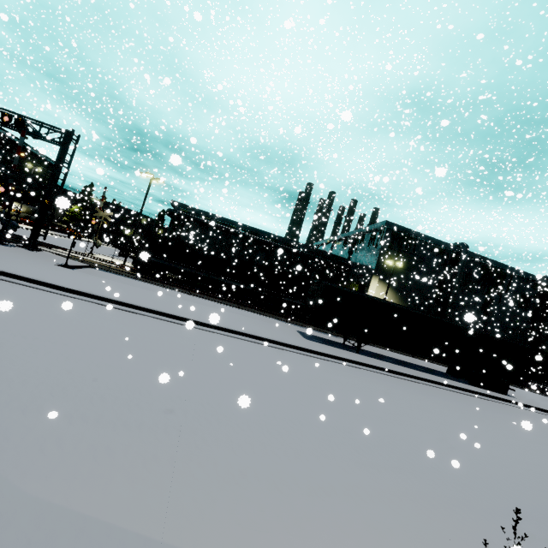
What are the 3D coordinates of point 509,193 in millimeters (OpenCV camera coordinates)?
(6679, -2267, 7758)

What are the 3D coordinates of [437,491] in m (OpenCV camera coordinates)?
(3.13, 4.14, 5.23)

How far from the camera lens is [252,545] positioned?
3.04 metres

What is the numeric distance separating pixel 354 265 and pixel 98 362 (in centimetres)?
4362

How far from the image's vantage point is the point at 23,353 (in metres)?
5.67

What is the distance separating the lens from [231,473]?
405 cm

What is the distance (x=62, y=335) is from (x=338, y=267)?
4295 centimetres

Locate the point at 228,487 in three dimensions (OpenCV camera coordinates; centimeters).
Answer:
(-63, 293, 376)

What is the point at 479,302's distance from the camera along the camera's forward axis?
41688 mm

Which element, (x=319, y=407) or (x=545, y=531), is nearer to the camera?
(x=545, y=531)

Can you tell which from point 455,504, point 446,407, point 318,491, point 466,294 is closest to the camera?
point 318,491

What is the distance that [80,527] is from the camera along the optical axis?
2.70 meters

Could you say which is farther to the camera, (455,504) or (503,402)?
(503,402)

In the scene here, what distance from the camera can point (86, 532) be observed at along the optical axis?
2686mm

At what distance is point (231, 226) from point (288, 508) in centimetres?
4338

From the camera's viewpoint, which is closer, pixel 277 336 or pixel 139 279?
pixel 277 336

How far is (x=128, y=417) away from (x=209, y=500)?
81.5 inches

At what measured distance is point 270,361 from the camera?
10500 millimetres

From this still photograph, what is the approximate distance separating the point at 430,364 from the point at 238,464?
25507 mm

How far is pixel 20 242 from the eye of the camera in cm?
2255

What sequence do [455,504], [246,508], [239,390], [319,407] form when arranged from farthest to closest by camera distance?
[319,407], [239,390], [455,504], [246,508]

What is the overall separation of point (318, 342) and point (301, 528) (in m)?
13.7

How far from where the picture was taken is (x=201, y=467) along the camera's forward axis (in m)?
3.97
